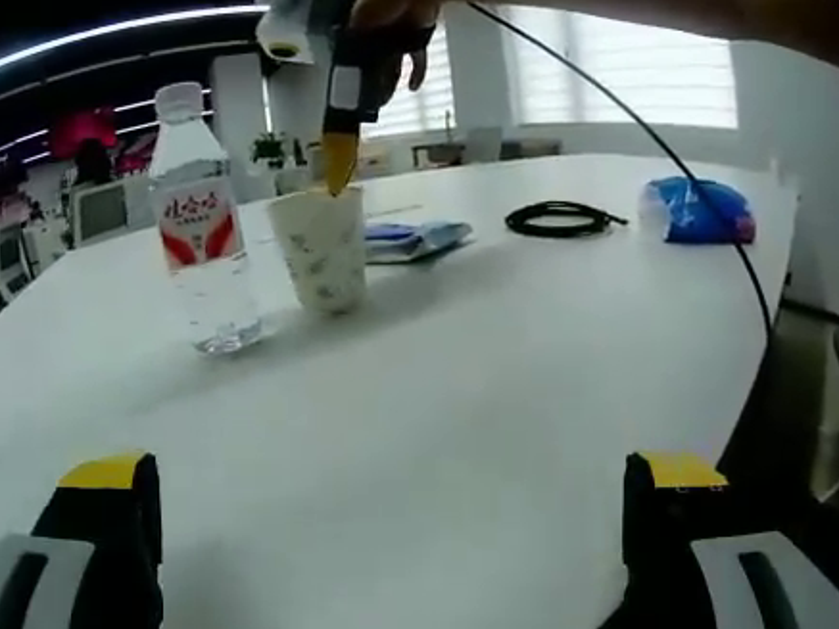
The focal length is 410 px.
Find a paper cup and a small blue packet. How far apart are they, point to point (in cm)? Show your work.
Paper cup: at (317, 227), depth ≈ 26.5 cm
Small blue packet: at (671, 206), depth ≈ 38.1 cm
Difference across the image ≈ 36.0 cm
Depth difference = 38.1 - 26.5 = 11.6 cm
Straight-line distance = √(difference across the image² + depth difference²) = √(36.0² + 11.6²) = 37.8 cm
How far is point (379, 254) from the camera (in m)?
0.398
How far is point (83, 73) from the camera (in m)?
3.333
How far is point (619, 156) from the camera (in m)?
1.547
